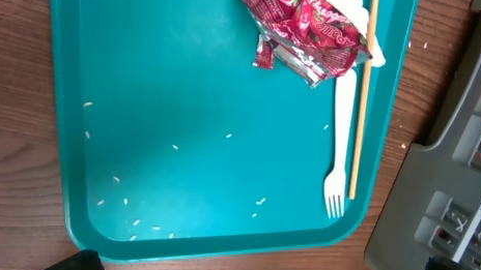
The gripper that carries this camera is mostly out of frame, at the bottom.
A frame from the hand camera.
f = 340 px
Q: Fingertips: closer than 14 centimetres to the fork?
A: No
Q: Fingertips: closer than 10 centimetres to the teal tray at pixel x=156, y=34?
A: No
